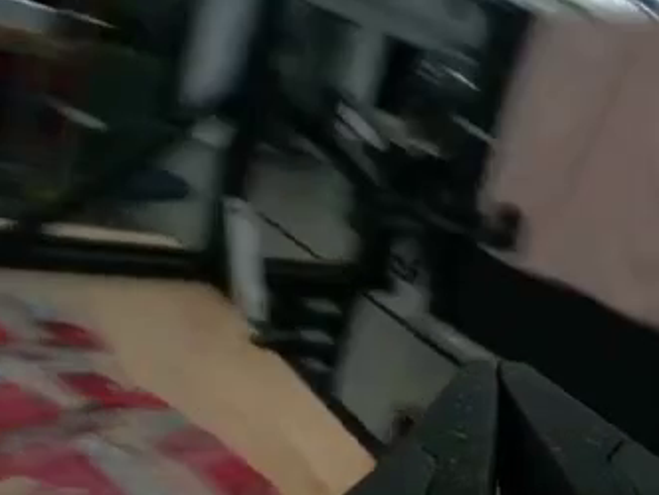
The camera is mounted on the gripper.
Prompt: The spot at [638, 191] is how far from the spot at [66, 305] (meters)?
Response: 2.24 m

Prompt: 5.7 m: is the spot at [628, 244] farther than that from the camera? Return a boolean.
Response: False

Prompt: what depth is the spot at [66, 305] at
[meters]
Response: 0.67 m

